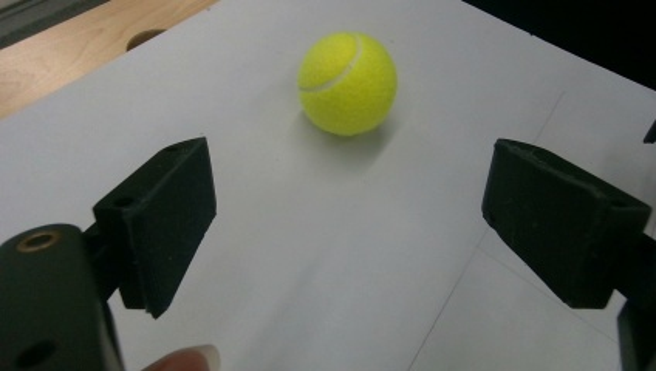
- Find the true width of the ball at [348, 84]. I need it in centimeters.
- 6.3 cm.
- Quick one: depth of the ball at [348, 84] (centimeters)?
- 19.7 cm.
